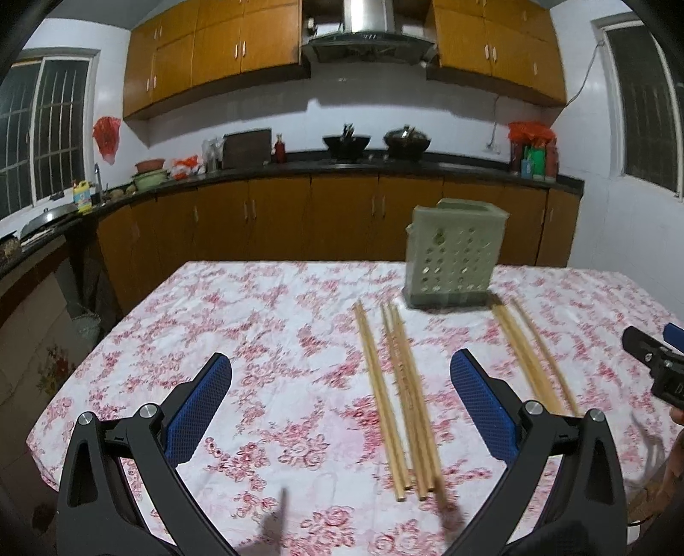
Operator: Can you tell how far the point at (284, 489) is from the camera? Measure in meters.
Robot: 0.15 m
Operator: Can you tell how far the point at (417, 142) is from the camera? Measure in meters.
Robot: 1.46 m
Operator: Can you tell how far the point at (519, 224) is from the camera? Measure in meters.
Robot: 1.44 m
